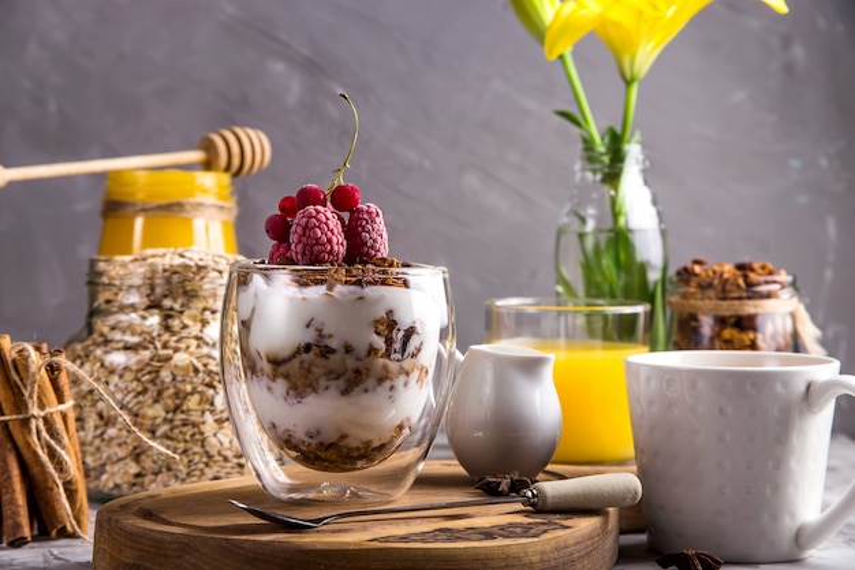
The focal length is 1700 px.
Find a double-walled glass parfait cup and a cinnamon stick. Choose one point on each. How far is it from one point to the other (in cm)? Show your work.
Double-walled glass parfait cup: pixel (338, 375), depth ≈ 65.1 cm
Cinnamon stick: pixel (73, 440), depth ≈ 73.3 cm
Offset in the image plane ≈ 12.3 cm
Depth offset = 73.3 − 65.1 = 8.2 cm
Straight-line distance = √(offset in the image plane² + depth offset²) = √(12.3² + 8.2²) = 14.8 cm
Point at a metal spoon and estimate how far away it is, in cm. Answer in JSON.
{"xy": [527, 498], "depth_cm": 66.5}
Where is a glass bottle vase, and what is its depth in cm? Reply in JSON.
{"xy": [615, 237], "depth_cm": 89.9}
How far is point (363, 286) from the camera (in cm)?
65.1
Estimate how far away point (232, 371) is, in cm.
68.8
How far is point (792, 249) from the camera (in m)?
1.051
